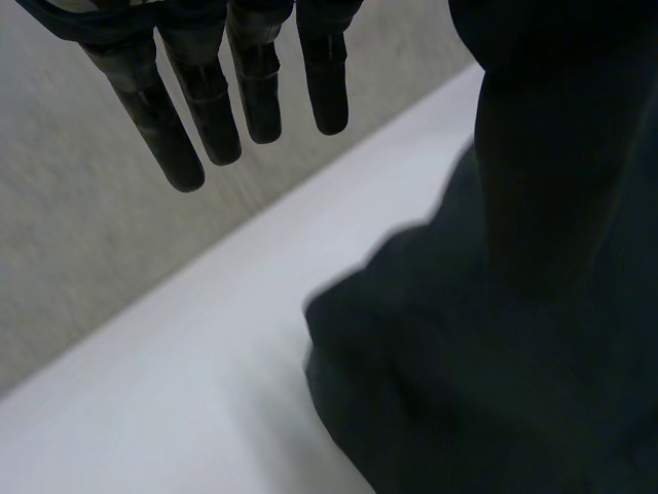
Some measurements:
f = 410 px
Query: Using depth, how far is the surface at <39, 208> from the surface at <108, 227>? A rough figure will do.
Result: approximately 9 cm
Query: Work out how far the surface at <187, 334> is from the camera's viewpoint. A rough figure will do.
Result: approximately 43 cm
Query: The surface at <250, 374> — depth? A rough figure will do.
Result: approximately 32 cm
Query: I need to know: is the surface at <451, 127> over 100 cm from the camera? (yes/no)
Result: no
Query: Is it more than 100 cm from the camera to the surface at <108, 227>? (yes/no)
Result: no
